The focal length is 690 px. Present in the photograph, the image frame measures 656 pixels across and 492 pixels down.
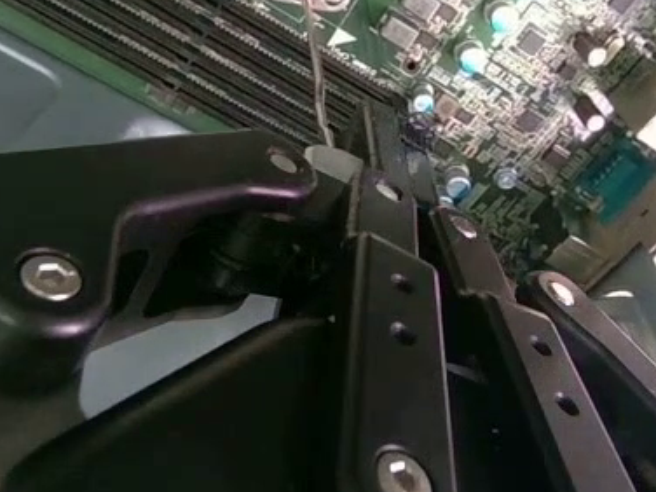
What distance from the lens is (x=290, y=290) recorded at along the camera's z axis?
0.375ft

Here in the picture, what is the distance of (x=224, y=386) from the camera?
0.248 feet

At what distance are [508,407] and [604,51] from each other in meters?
0.145

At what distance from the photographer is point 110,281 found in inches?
2.97

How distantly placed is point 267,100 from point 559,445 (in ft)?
0.535

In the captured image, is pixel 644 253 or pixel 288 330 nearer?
pixel 288 330

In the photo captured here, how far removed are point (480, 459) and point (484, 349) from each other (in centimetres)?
1.9

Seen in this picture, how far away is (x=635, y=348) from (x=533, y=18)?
0.124m

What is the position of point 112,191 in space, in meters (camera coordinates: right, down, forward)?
(-0.027, -0.007, 0.087)

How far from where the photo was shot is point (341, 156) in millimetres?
135

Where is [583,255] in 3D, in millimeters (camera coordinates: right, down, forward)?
(81, 3, 220)

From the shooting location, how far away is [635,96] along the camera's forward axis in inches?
7.96

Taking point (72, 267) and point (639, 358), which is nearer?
point (72, 267)

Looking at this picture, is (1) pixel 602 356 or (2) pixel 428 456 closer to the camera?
(2) pixel 428 456

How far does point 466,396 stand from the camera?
90mm

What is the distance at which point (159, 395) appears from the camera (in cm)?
7.2

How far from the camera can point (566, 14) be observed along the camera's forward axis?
0.658 ft

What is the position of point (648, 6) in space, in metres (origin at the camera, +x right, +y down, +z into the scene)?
(0.095, -0.071, 0.198)

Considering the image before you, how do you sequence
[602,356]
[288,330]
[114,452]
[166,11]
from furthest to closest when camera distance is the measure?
[166,11] → [602,356] → [288,330] → [114,452]

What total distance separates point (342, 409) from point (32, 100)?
0.172 metres

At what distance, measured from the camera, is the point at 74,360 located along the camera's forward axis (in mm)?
72

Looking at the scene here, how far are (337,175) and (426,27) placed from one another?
96 millimetres

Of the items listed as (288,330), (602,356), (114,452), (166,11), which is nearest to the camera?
(114,452)
